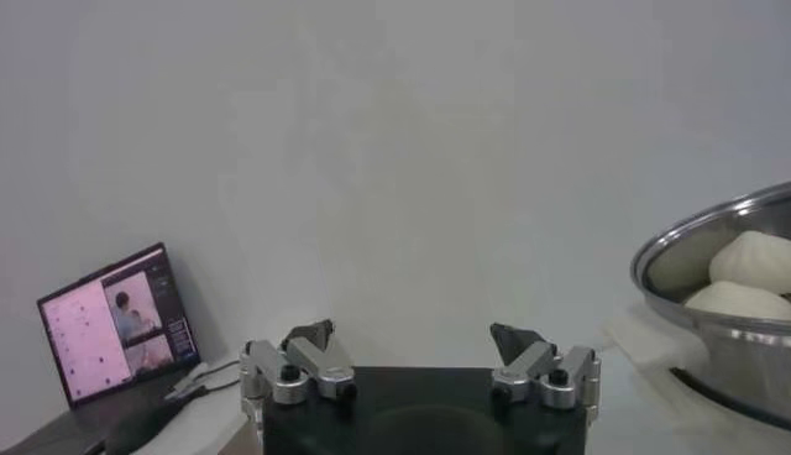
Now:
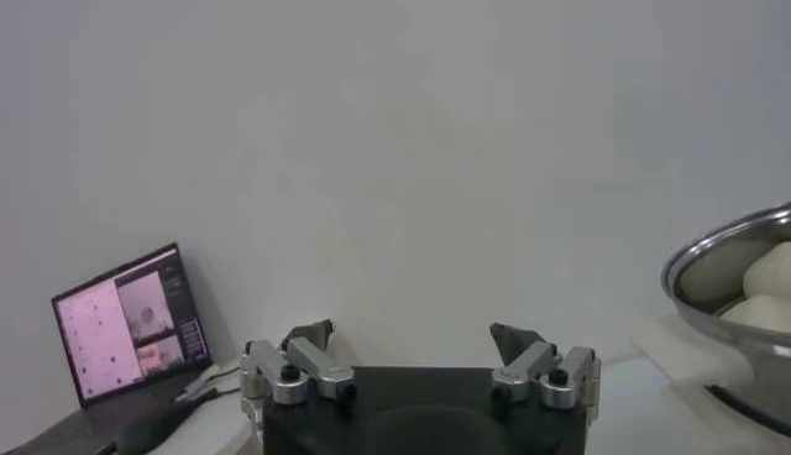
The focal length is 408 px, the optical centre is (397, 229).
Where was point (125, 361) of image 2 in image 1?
[113, 362]
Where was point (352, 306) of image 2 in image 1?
[339, 302]
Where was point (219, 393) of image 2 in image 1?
[207, 391]
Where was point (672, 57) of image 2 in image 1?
[645, 54]
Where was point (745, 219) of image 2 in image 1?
[710, 210]
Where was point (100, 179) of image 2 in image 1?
[84, 180]
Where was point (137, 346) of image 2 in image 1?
[125, 346]
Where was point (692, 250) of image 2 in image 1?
[660, 241]
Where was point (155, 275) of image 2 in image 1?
[141, 275]
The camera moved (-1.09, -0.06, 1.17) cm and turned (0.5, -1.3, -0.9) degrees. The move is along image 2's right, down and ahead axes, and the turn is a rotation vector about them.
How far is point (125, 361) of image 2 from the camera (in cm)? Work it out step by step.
In image 1: (113, 362)
Lens distortion: small
Corrected for the turn = (113, 362) rotated by (-0.5, 1.3, 0.9) degrees = (124, 360)
Shift in x = 124 − 125 = -1 px, too small to triangulate
Depth by eye ≈ 82.2 cm
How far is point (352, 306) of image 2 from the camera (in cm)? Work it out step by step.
In image 1: (339, 302)
Lens distortion: small
Corrected for the turn = (339, 302) rotated by (-0.5, 1.3, 0.9) degrees = (347, 305)
Shift in x = 347 − 352 = -5 px, too small to triangulate
Depth by eye ≈ 73.6 cm
